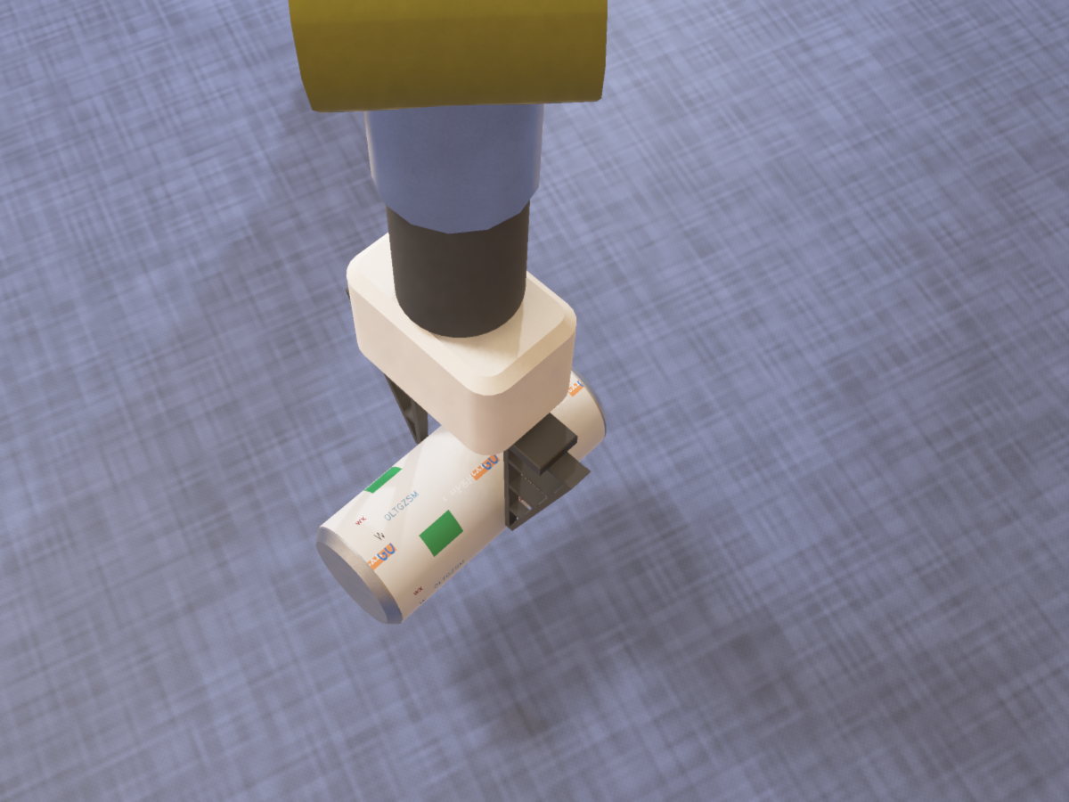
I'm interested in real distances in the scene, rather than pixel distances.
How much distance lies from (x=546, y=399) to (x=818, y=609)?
25.7 centimetres

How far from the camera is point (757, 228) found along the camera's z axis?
71.4 cm

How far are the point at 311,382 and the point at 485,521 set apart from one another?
0.668 ft

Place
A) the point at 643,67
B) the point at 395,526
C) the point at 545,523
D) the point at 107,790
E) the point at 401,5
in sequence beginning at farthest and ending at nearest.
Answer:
the point at 643,67 > the point at 545,523 > the point at 107,790 > the point at 395,526 > the point at 401,5

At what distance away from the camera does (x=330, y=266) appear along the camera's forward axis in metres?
0.702

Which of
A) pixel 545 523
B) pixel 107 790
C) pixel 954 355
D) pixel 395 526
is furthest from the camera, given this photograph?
pixel 954 355

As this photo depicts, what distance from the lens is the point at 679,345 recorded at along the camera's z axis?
67.8 centimetres

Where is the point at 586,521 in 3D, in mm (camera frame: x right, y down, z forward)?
(28, 64, 629)

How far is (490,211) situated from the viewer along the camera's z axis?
1.094 feet

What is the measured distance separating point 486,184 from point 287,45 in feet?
1.681

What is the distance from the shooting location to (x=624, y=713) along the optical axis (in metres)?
0.584

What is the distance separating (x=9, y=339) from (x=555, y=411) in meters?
0.352

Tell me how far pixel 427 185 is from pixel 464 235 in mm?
25

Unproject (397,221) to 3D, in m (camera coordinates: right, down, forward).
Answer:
(-0.040, -0.053, 0.351)

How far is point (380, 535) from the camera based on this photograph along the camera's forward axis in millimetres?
483

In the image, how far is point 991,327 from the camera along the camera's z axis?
2.240ft

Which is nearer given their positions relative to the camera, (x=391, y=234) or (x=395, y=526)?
(x=391, y=234)

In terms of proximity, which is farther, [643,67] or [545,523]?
[643,67]

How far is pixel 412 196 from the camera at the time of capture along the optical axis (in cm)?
32.9

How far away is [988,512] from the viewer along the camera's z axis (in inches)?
24.85

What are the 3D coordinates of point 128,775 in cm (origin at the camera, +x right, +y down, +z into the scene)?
(-19.5, 18.0, 57.1)

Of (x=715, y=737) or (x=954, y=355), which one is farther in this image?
(x=954, y=355)
